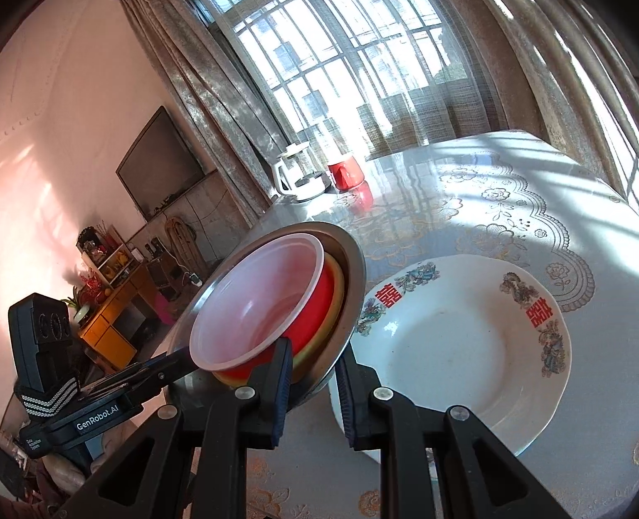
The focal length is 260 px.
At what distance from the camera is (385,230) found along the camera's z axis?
1.439ft

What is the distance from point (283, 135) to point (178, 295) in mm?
1675

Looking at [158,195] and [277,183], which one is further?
[158,195]

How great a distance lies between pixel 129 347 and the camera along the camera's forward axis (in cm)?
204.4

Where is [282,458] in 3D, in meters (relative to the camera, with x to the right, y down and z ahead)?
(-0.034, 0.186, 0.186)

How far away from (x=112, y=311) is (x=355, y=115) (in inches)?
109.04

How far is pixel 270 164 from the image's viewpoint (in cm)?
116.9

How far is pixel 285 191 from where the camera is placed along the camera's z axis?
763 mm

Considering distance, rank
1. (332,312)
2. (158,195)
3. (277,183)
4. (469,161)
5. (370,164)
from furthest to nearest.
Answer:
(158,195) → (370,164) → (277,183) → (469,161) → (332,312)

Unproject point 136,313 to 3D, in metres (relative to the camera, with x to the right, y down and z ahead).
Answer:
(-2.235, 0.629, 2.486)

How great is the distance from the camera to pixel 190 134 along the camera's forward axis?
133.2cm

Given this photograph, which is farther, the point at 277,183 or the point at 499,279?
the point at 277,183

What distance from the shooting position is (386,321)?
22.4 cm

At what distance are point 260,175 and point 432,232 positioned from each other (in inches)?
39.73

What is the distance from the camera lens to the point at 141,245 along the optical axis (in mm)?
2269

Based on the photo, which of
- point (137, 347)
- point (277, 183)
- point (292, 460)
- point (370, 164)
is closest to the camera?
point (292, 460)

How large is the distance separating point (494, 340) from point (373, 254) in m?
0.25

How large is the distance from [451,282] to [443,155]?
1.871ft

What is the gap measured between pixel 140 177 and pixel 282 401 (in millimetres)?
2290

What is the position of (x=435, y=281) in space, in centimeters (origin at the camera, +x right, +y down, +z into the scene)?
(11.0, 1.9, 22.4)

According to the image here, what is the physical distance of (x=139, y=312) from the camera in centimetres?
256.5

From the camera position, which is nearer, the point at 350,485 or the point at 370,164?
the point at 350,485

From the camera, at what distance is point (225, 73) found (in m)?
0.94
